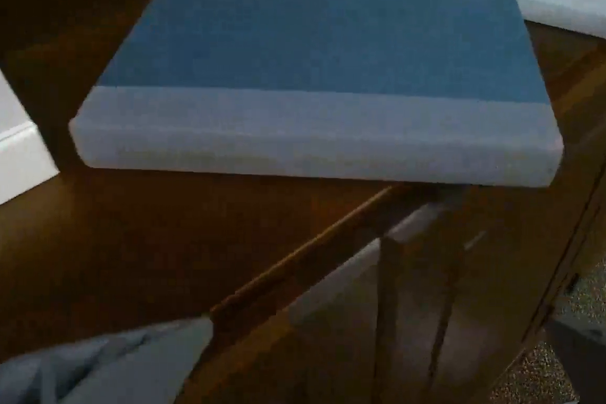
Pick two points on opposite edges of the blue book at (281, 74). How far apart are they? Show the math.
Actual size ≈ 24.3 cm
Edge pixels: (106, 67), (544, 86)
Size in pixels = √((544 - 106)² + (86 - 67)²) = 438 px
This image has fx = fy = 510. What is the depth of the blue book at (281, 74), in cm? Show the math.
Distance from the camera = focal length × actual size / size in pixels = 510 × 24.3 / 438 = 28.3 cm
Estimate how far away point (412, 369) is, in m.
0.402
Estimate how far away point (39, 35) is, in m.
0.351
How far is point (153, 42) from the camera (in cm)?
29.2
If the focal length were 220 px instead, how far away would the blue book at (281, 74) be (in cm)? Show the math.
Distance from the camera = focal length × actual size / size in pixels = 220 × 24.3 / 438 = 12.2 cm
